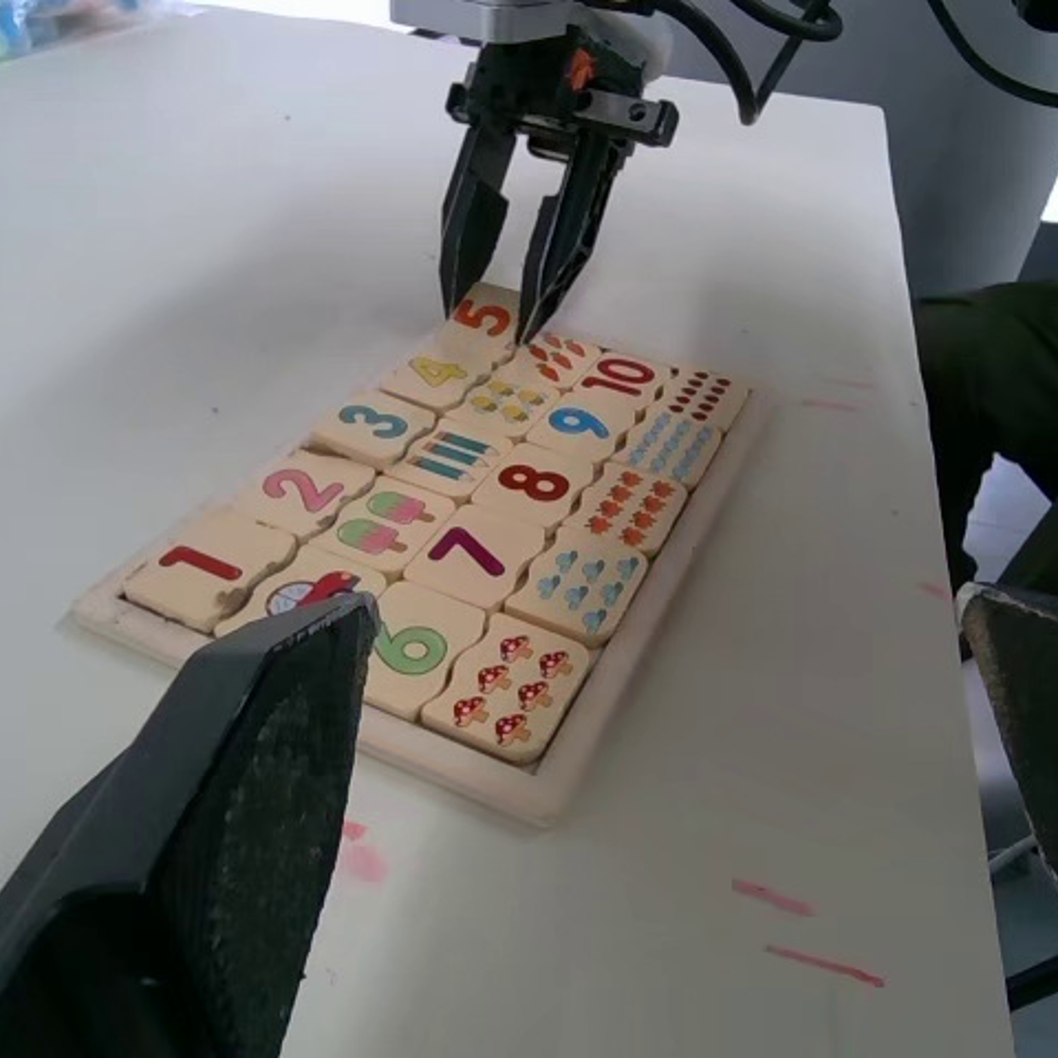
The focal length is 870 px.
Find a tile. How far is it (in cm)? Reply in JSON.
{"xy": [514, 684], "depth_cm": 19.9}
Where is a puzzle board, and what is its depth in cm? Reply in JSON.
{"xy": [519, 501], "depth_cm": 25.1}
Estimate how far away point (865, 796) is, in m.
0.191
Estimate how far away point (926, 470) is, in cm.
29.6
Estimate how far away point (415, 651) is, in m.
0.203
